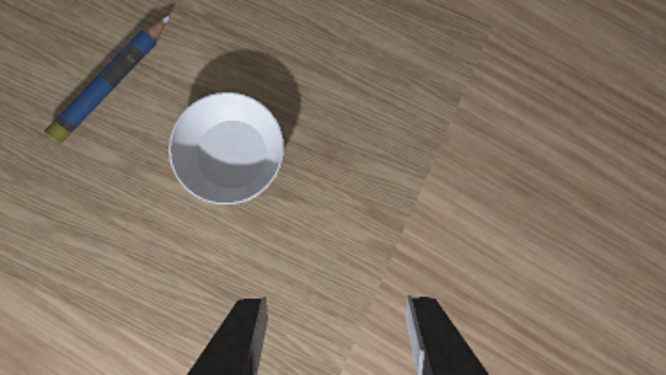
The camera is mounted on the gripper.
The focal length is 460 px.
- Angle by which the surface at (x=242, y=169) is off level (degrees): 0
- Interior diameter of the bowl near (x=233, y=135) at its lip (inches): 3
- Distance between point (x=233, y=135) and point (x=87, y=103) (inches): 5
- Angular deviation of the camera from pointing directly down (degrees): 9
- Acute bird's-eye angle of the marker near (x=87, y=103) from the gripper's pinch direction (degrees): 49
